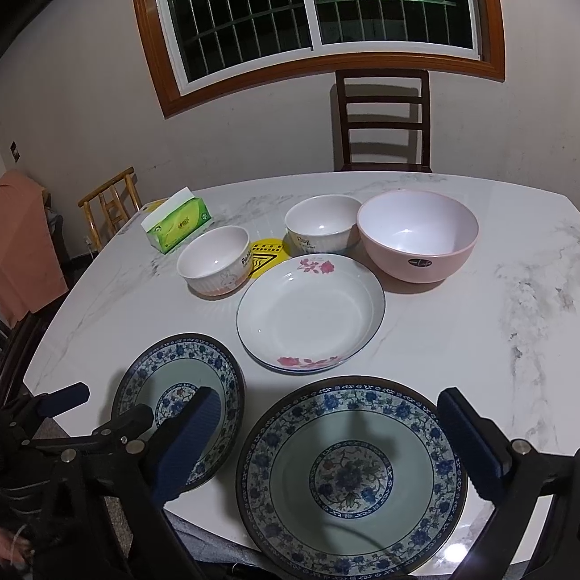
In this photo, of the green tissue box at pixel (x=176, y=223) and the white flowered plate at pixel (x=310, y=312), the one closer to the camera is the white flowered plate.
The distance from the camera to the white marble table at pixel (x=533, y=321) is 10.9 in.
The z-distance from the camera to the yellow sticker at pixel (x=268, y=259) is 16.5 in.
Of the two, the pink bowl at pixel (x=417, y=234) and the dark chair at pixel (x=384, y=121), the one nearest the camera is the pink bowl.
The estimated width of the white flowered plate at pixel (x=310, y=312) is 6.7 in.
